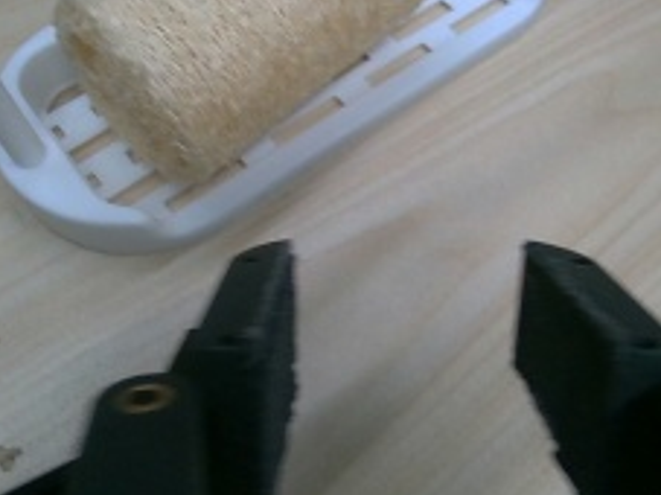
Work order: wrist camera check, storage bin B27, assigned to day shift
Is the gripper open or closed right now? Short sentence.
The gripper is open.
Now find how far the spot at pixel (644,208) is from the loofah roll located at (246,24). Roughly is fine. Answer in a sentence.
The distance of the loofah roll located at (246,24) from the spot at pixel (644,208) is about 11 cm.
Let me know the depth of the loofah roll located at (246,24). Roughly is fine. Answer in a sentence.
The range from the camera to the loofah roll located at (246,24) is 13 cm.
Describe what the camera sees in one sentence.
A tan, rough-textured roll sits on a white slotted rack on a light wood-grain surface, with two dark gripper fingers in the foreground.
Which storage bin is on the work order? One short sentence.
The storage bin is B27.
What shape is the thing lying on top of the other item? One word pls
Cylindrical
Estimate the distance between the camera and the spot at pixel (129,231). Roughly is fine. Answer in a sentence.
From the viewpoint of this photo, the spot at pixel (129,231) is 14 cm away.
